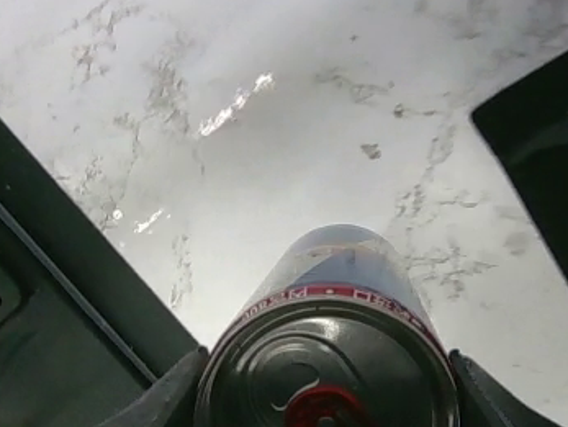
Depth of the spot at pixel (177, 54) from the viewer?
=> 351 mm
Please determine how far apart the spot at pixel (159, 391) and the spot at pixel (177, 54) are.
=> 263 mm
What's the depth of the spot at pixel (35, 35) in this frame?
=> 358 mm
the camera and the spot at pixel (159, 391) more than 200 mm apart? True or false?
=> False
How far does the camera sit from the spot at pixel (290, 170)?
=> 348 mm
